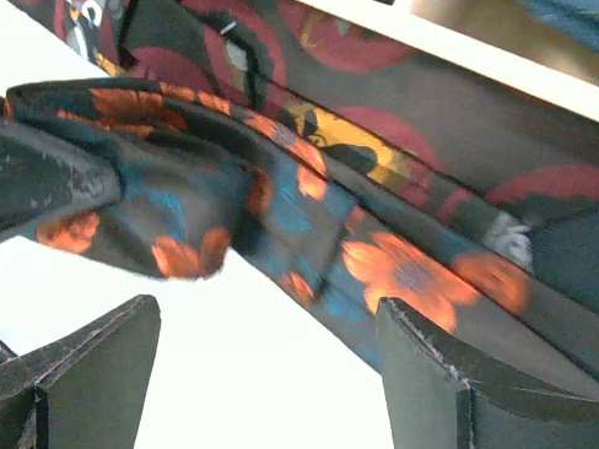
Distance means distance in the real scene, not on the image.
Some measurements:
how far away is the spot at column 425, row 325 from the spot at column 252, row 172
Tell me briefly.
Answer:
I get 0.111 meters.
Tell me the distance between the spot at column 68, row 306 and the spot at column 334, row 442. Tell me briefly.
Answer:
It comes to 0.184 meters.
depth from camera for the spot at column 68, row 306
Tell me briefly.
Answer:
It's 0.316 meters away.
